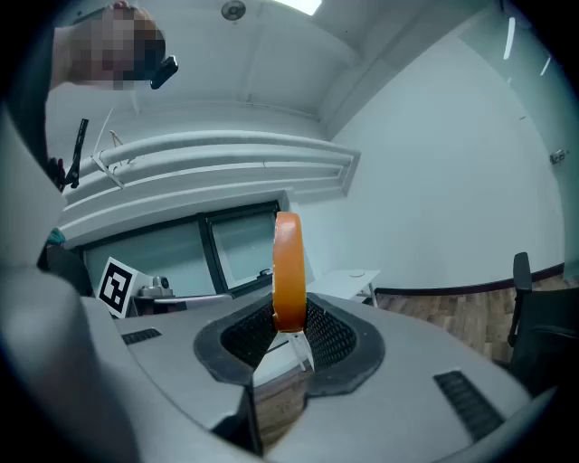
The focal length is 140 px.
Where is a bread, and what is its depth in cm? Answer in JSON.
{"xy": [288, 267], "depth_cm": 9.6}
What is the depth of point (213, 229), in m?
1.359
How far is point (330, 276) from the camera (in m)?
1.319
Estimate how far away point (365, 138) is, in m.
1.378
